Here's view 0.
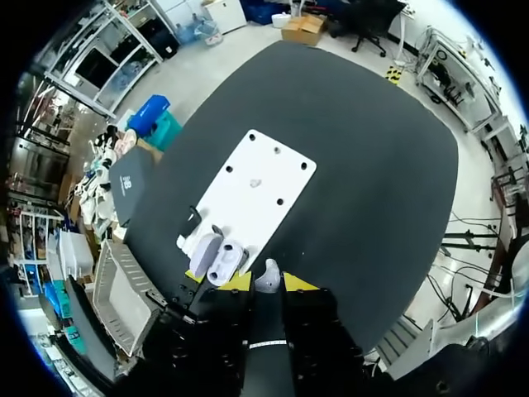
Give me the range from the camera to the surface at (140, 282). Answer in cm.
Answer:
about 31.5 centimetres
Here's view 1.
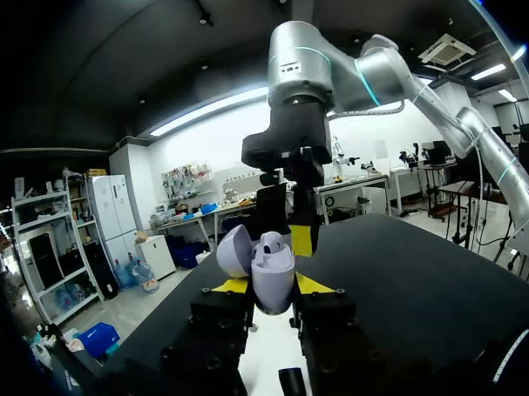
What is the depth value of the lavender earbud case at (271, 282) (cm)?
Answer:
about 9.0 centimetres
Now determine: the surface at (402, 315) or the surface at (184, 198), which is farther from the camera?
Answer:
the surface at (184, 198)
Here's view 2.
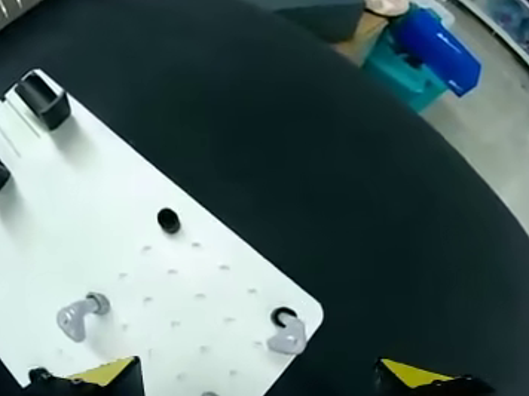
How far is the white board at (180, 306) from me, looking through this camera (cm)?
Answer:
about 15.3 centimetres
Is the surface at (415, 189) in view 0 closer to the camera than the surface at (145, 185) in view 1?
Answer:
yes
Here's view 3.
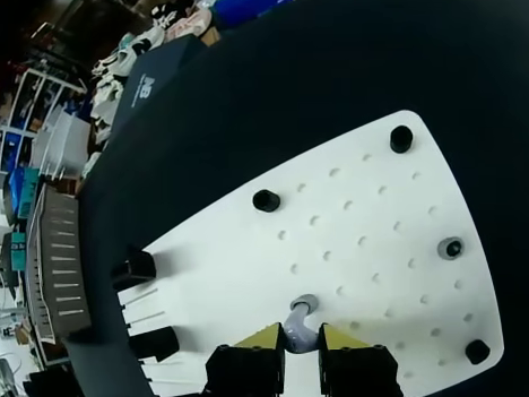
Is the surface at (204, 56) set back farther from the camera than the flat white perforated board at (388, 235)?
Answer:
yes
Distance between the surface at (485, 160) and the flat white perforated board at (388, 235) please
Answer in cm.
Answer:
about 7.7 centimetres
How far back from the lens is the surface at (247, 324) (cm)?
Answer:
about 13.2 centimetres
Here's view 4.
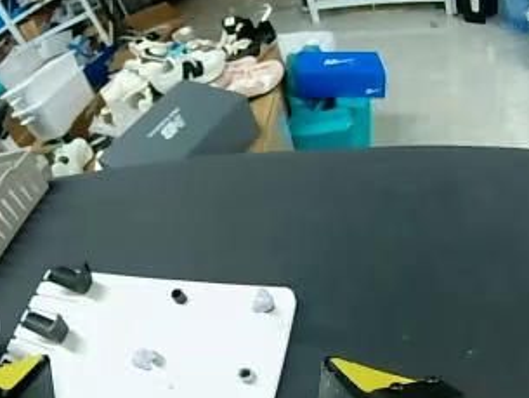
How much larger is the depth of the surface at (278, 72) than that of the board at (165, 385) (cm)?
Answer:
about 80.6 centimetres
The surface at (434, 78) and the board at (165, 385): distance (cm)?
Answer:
about 209.3 centimetres
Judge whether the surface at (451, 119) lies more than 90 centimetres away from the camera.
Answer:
yes
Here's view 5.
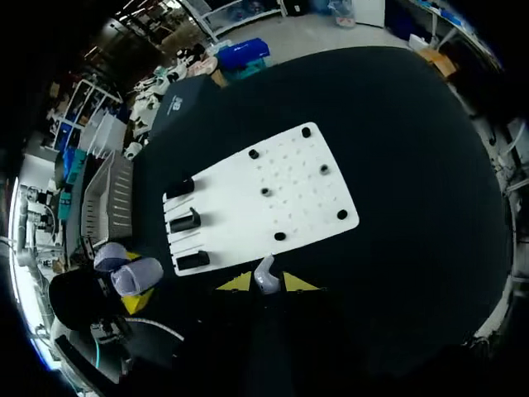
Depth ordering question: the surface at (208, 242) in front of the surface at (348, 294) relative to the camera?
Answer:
no
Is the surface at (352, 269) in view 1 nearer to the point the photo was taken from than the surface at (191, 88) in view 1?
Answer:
yes
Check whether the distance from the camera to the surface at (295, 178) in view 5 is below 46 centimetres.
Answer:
yes
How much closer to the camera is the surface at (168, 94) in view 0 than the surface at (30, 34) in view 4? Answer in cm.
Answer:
161.0 centimetres
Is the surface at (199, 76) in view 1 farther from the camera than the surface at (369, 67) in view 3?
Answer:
yes
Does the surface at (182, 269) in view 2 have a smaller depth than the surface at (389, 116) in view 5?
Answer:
yes
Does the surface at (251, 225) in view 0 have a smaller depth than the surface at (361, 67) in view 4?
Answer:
yes
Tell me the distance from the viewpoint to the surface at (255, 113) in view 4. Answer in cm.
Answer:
about 98.3 centimetres
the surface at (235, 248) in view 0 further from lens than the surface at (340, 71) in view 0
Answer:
no
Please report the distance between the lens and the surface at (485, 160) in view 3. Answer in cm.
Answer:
about 9.1 centimetres
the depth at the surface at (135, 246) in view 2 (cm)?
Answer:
about 16.1 centimetres
